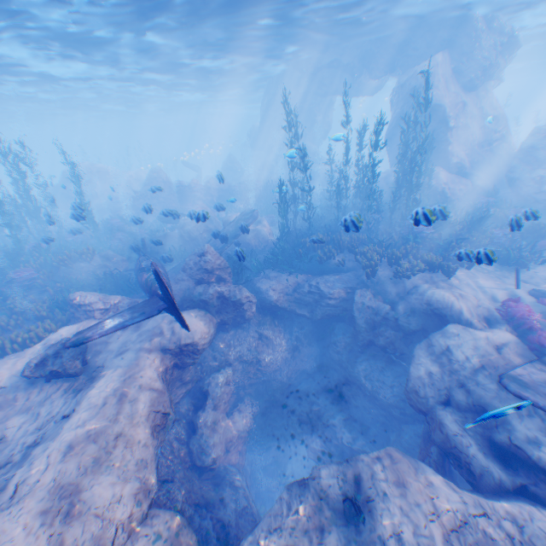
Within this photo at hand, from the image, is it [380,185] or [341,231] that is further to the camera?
[380,185]

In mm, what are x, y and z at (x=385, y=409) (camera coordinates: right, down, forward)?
(4639, 5662, 11289)

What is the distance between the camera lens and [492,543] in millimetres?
4883

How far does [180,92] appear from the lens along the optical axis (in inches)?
1389

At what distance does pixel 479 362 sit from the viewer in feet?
25.8

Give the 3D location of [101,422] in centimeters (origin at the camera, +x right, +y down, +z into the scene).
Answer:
(-380, 332, 606)

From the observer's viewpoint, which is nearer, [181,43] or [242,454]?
[242,454]

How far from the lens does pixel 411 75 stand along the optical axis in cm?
1927

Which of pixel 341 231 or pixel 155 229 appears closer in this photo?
pixel 341 231

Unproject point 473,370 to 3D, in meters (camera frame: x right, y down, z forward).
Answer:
(5.68, 2.77, 7.75)

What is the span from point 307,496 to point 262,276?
8965mm

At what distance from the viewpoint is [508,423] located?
648 cm

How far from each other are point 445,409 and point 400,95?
892 inches

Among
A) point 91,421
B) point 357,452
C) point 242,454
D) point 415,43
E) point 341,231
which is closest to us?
point 91,421

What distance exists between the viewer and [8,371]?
7.82 meters

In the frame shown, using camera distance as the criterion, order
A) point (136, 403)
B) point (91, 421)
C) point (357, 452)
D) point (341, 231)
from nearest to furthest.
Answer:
1. point (91, 421)
2. point (136, 403)
3. point (357, 452)
4. point (341, 231)

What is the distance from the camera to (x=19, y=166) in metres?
18.3

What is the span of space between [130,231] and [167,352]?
16.7 meters

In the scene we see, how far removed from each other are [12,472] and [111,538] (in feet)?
8.11

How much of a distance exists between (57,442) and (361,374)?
10316 millimetres

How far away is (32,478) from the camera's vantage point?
202 inches

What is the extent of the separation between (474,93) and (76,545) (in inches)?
1212

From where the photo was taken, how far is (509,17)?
20000mm
